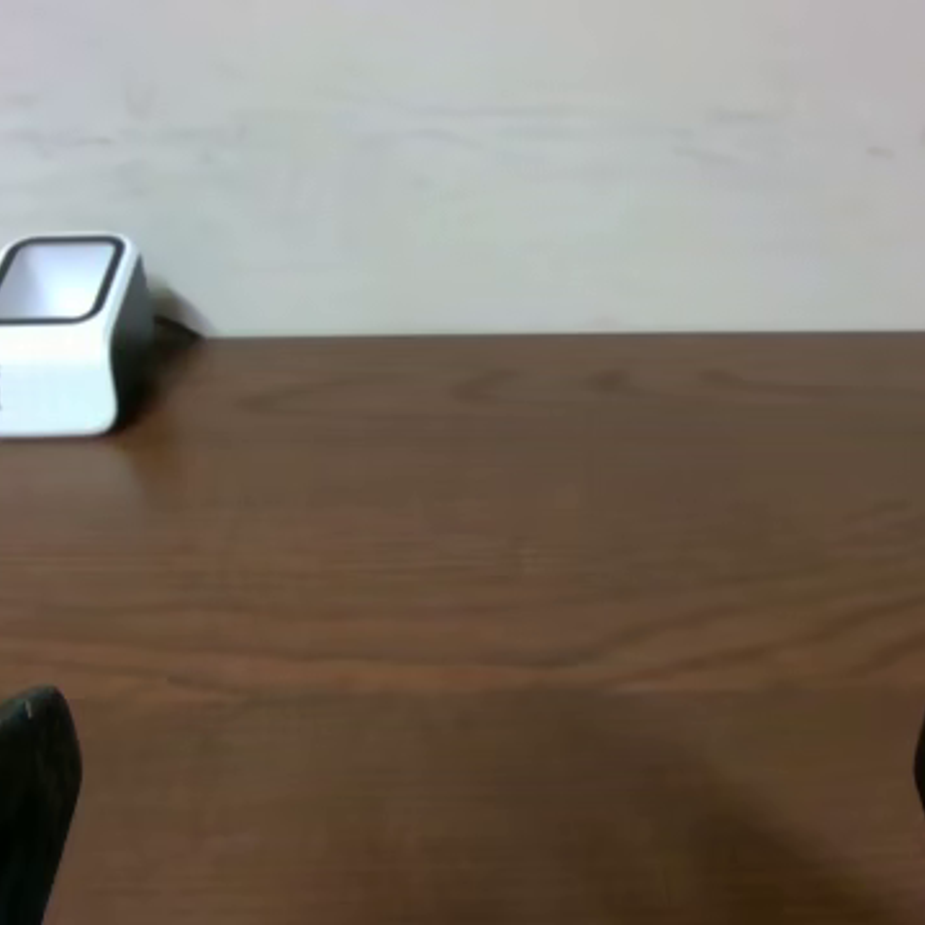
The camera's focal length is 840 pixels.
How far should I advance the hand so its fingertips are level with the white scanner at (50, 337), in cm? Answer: 36.4
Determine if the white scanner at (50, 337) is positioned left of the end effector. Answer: Yes.
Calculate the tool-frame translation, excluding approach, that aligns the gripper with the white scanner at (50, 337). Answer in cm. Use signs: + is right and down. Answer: -24.1, 5.6
